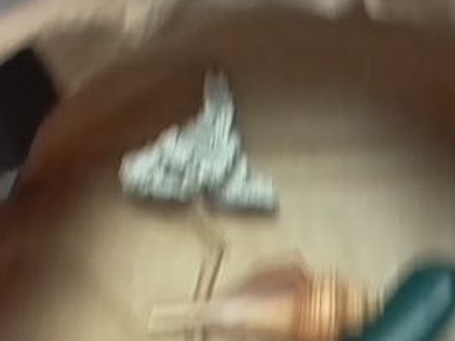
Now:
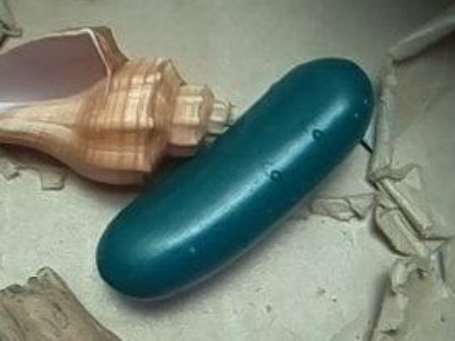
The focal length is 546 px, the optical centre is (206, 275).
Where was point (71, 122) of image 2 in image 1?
[280, 317]
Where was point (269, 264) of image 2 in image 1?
out of view
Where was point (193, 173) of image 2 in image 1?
[357, 338]
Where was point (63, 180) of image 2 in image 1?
out of view
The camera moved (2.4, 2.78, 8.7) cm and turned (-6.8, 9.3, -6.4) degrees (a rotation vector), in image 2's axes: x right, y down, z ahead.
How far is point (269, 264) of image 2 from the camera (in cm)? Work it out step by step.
In image 1: out of view, so can't triangulate
Estimated depth ~ 13.4 cm
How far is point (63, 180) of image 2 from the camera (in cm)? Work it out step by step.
In image 1: out of view, so can't triangulate
Estimated depth ~ 13.2 cm
